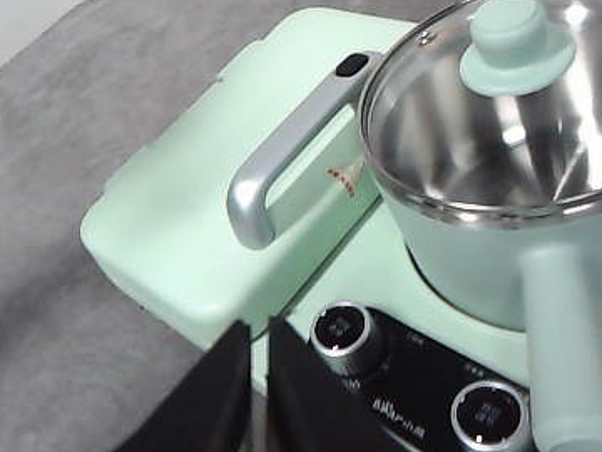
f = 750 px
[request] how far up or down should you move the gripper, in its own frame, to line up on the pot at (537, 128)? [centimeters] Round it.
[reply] It's 4 cm down.
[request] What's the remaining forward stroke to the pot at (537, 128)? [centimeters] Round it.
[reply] About 22 cm.
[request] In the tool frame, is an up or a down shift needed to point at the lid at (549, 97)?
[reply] You'd move down.
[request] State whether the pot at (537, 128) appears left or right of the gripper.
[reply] Pretty sure it's right.
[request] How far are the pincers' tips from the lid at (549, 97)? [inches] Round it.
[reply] Looks like 10 in.
